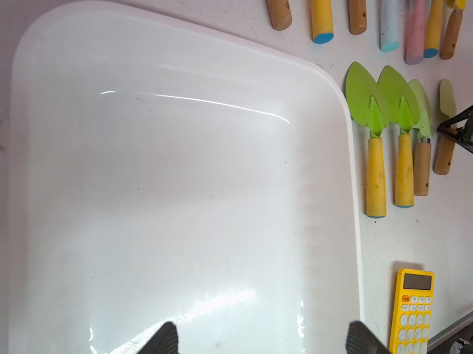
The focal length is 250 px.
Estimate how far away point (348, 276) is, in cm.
23.7
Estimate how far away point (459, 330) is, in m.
0.445
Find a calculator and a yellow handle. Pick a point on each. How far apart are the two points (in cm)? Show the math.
Calculator: at (412, 300), depth ≈ 36.0 cm
Yellow handle: at (375, 189), depth ≈ 32.7 cm
Difference in the image plane ≈ 16.5 cm
Depth difference = 36.0 − 32.7 = 3.3 cm
Straight-line distance = √(difference in the image plane² + depth difference²) = √(16.5² + 3.3²) = 16.8 cm
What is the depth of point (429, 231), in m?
0.419
